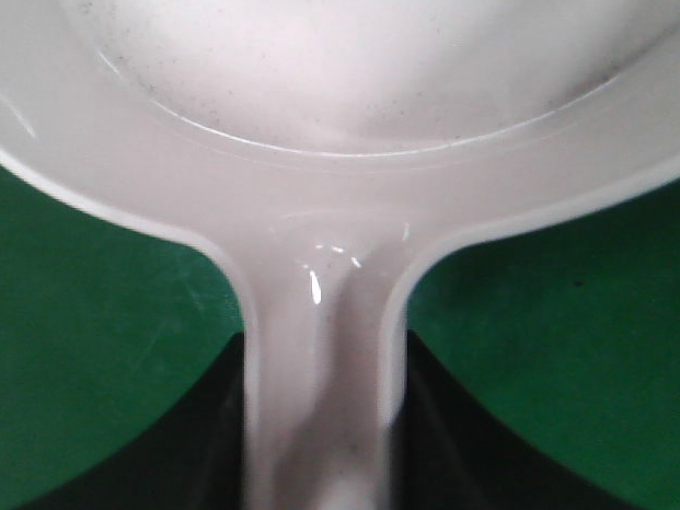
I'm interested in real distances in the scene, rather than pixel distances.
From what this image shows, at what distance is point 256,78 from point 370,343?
0.287 feet

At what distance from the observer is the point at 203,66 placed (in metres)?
0.158

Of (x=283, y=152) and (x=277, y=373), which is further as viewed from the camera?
(x=283, y=152)

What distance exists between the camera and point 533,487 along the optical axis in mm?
64

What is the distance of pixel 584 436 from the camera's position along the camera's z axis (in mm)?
193

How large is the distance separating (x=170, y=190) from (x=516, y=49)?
0.279 feet

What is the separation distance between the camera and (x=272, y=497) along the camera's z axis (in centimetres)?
9.3

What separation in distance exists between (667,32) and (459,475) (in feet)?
0.328

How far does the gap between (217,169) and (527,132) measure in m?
0.080

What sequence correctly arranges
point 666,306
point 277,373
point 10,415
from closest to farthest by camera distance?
point 277,373 → point 666,306 → point 10,415

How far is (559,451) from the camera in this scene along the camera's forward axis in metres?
0.196

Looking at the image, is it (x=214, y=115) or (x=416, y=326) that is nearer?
(x=214, y=115)

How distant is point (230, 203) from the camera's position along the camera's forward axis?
0.126m

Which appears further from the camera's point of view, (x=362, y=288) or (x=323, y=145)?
(x=323, y=145)

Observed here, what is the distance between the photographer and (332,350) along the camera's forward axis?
0.103m

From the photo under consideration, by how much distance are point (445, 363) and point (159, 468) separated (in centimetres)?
14.2

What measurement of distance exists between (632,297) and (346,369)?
0.383ft

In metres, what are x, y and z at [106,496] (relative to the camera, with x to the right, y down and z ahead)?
(-0.026, 0.027, 0.061)

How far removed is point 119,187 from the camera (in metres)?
0.119

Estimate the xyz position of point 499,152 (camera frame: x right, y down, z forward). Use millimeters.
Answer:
(39, -25, 134)

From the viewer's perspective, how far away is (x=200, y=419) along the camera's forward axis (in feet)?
0.257

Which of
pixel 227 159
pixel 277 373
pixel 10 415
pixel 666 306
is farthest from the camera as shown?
pixel 10 415

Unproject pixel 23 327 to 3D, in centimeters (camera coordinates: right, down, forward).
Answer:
(-13.6, 3.1, 23.1)
